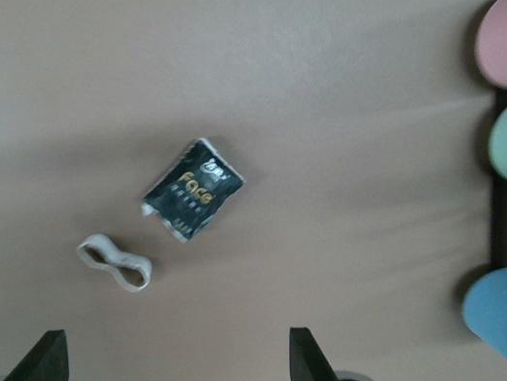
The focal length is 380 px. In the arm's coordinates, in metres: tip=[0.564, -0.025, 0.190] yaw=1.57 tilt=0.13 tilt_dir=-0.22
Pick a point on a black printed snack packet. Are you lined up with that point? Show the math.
Black printed snack packet: pixel (187, 197)
Going straight down, the gripper lands at: (194, 219)
Gap right in the picture ~ -0.006 m
Gap up in the picture ~ 0.020 m
Picture right, in the arm's axes = (cos(yaw), sin(yaw)) = (cos(1.57), sin(1.57)) = (0.001, 1.000)
Picture up, in the arm's axes = (-sin(yaw), cos(yaw)) = (-1.000, 0.001)
Move = gap right * picture right + gap up * picture up = -0.006 * (0.001, 1.000) + 0.020 * (-1.000, 0.001) = (-0.020, -0.006) m
New position = tip + move = (0.564, -0.025) + (-0.020, -0.006) = (0.544, -0.031) m
Distance to move = sqrt((-0.020)**2 + (-0.006)**2) = 0.021 m
Lined up (within 0.02 m)? 0.021 >= 0.02, so no
